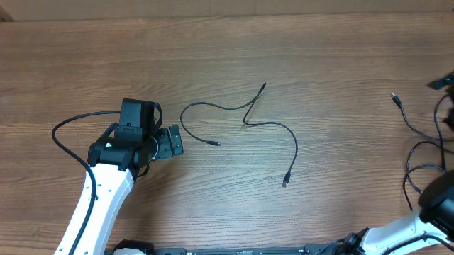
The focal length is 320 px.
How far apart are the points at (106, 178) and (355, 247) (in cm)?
52.7
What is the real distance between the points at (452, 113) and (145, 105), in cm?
66.1
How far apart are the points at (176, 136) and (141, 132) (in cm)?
14.8
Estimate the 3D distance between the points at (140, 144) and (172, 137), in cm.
17.3
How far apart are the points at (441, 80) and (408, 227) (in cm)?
36.1
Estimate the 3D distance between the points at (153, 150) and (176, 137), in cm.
8.2
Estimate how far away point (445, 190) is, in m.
0.465
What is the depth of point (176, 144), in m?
0.720
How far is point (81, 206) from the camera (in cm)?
46.1
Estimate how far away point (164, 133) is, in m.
0.700
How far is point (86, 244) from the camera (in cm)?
42.7
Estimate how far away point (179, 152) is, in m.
0.720
